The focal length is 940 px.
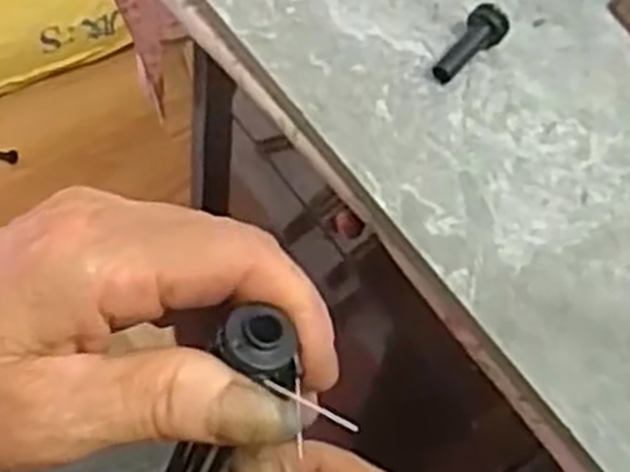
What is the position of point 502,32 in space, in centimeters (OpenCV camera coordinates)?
(8.2, -8.8, 43.4)

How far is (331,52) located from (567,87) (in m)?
0.106

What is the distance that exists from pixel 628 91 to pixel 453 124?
3.31 inches

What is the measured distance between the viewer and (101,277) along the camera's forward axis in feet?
0.684

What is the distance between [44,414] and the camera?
0.683ft

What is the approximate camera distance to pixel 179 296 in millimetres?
223

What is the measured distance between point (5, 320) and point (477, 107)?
0.269 m

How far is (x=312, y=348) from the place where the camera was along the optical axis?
237 millimetres

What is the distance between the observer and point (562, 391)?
358mm

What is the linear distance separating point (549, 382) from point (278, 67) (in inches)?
6.94

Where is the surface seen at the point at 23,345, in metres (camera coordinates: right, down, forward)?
(-0.067, 0.025, 0.209)

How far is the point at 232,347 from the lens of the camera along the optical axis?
22.6cm

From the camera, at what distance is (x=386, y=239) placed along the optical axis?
0.390m

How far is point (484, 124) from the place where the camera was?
0.421m

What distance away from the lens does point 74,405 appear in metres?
0.210

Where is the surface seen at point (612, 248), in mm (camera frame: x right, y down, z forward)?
(119, 6, 392)
